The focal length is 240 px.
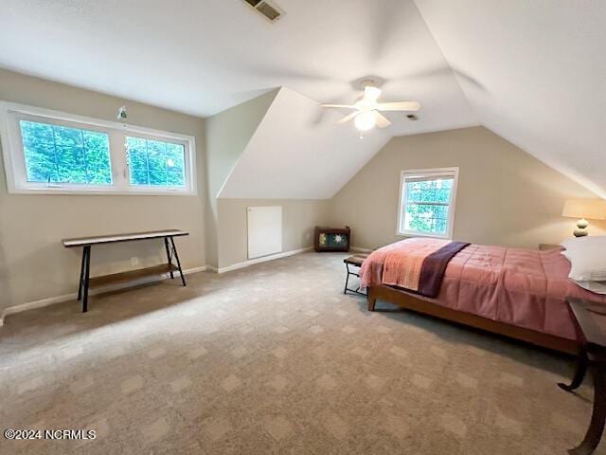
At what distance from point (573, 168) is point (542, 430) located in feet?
9.61

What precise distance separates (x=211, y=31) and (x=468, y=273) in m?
2.90

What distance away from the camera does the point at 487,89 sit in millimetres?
2246

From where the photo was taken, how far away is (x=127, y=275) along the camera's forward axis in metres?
2.97

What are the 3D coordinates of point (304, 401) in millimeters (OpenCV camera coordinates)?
(9, 1087, 1492)

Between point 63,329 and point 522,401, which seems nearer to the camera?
point 522,401

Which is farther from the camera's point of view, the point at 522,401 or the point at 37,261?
the point at 37,261

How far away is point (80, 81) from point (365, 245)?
526 cm

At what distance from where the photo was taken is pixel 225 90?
2.78 m

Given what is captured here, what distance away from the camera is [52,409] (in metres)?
1.41

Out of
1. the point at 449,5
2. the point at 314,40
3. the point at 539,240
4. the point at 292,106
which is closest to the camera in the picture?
the point at 449,5

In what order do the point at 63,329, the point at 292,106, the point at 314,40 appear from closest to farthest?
1. the point at 314,40
2. the point at 63,329
3. the point at 292,106

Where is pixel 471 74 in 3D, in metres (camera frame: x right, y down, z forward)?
(1.49, -1.36, 2.12)

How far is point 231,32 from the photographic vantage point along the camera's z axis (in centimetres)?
178

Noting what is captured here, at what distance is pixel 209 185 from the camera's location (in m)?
3.89

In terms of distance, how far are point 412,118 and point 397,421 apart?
12.7ft

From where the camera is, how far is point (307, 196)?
5367mm

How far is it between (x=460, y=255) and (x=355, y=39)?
2.33 m

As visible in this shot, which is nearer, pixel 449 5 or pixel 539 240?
pixel 449 5

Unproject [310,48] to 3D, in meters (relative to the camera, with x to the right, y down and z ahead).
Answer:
(0.06, -1.48, 1.98)

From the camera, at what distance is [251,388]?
1592 mm

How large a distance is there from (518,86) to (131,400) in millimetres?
3484

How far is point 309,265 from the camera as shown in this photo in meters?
4.37
